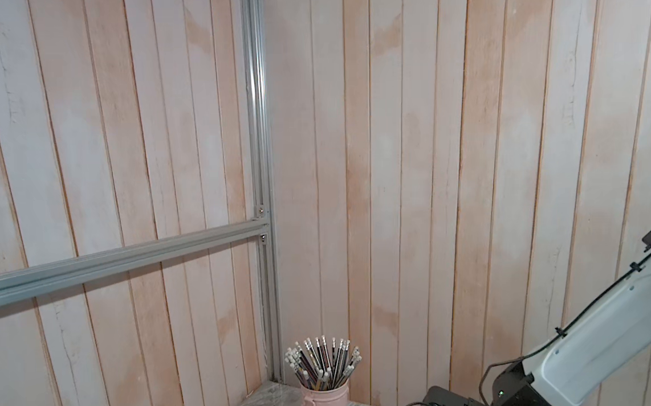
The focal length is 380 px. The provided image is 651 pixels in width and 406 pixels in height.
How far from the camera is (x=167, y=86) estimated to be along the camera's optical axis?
0.711 meters

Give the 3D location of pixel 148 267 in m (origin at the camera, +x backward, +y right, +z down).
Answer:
(-0.654, -0.296, 0.107)

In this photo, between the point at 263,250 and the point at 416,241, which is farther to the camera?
the point at 263,250

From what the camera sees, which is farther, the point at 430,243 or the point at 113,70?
the point at 430,243

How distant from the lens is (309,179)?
34.12 inches

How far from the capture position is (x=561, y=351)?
377mm

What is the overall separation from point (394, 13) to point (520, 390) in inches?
25.54

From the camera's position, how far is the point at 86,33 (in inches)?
23.52

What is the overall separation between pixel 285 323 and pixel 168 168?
1.420ft

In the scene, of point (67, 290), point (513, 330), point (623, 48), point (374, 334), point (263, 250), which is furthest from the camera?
point (263, 250)

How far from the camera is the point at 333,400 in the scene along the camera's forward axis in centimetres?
64.4

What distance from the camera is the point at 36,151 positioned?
1.733 ft

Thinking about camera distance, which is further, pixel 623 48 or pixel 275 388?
pixel 275 388

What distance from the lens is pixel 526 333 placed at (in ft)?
2.245

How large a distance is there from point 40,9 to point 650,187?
90.5 cm

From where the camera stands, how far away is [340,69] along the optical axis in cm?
82.0

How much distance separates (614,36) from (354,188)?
0.488m

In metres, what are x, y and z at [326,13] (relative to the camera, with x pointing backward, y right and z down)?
(-0.824, 0.006, -0.342)

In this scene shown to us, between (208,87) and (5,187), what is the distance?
0.384 metres

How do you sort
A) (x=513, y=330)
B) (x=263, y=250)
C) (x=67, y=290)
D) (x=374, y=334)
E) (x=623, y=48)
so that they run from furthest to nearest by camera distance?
(x=263, y=250)
(x=374, y=334)
(x=513, y=330)
(x=623, y=48)
(x=67, y=290)

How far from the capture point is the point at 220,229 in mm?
778

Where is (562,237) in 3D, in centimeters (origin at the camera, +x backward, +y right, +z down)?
(-65.5, 42.2, 6.0)

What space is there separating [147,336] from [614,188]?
81.4 cm
